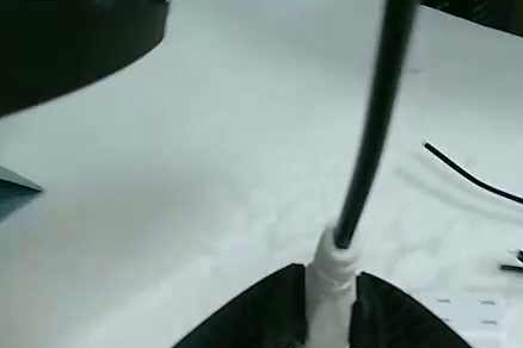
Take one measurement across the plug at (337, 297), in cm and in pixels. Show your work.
Real size ≈ 1.2 cm
Edge pixels: (306, 296), (356, 298)
Size in the image = √((356 - 306)² + (298 - 296)²) = 50 px
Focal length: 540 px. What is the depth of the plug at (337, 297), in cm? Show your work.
Depth = focal length × real size / size in the image = 540 × 1.2 / 50 = 13.0 cm
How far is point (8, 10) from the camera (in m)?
0.104
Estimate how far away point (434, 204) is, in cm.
35.9
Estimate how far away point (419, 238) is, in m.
0.336
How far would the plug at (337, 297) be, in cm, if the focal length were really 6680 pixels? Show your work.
Depth = focal length × real size / size in the image = 6680 × 1.2 / 50 = 160.3 cm
